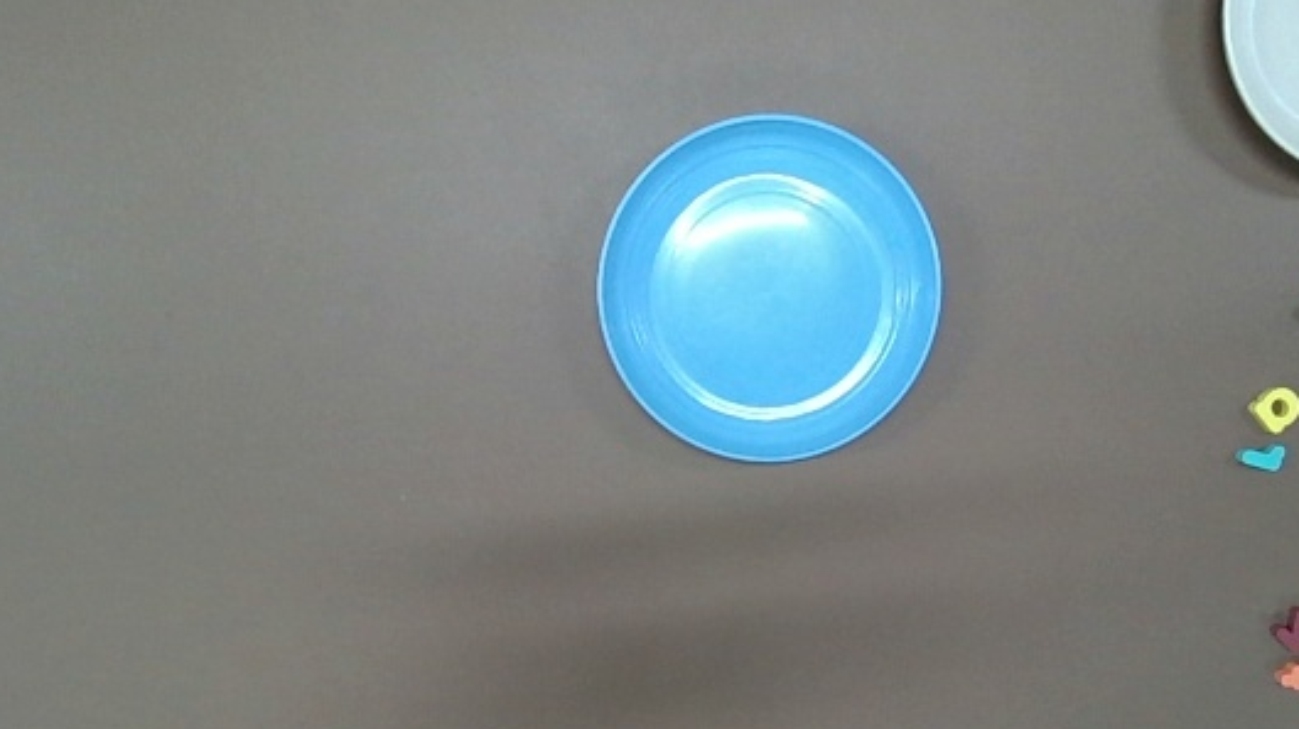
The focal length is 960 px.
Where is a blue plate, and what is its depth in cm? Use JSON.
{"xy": [769, 283], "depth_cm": 56.4}
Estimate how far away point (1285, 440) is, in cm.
59.1
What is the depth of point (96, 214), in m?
0.56
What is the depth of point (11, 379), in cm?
57.1
